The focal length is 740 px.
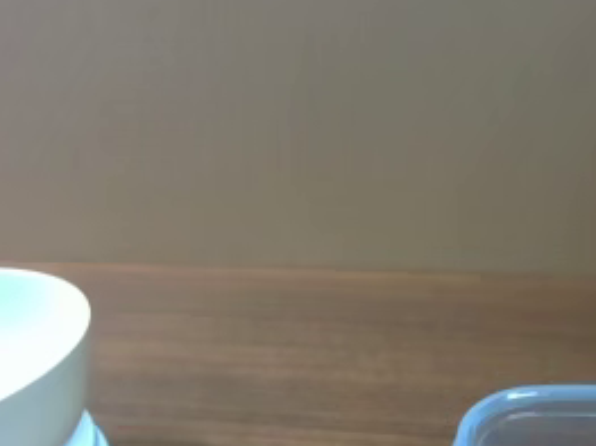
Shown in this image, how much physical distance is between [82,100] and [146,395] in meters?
0.28

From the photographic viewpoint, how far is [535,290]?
0.58 meters

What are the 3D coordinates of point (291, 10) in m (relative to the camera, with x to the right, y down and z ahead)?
(-0.003, -0.162, 0.584)

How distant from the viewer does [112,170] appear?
2.191 feet

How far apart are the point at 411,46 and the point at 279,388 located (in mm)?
279

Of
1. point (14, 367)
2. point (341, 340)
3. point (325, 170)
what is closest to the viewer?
point (14, 367)

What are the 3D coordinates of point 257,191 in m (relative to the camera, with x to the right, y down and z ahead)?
(-0.032, -0.026, 0.643)

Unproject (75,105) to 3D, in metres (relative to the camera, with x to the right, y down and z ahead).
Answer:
(-0.181, -0.096, 0.653)

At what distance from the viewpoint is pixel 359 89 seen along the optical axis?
23.32 inches

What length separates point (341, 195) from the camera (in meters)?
0.63

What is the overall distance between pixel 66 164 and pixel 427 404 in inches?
15.59

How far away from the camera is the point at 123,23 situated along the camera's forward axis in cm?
61.9

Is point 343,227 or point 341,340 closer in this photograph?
point 341,340

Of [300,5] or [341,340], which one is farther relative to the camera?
[300,5]

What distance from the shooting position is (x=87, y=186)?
67.9cm

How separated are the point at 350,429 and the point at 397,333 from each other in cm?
11.8

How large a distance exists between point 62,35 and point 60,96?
50 mm

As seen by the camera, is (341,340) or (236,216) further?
(236,216)

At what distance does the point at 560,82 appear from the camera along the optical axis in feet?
1.81

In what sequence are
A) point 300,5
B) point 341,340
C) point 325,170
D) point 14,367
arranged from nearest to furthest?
point 14,367 → point 341,340 → point 300,5 → point 325,170

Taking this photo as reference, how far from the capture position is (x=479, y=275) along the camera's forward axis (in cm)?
61.4

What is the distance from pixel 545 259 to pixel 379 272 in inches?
5.58

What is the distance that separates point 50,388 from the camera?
1.044ft
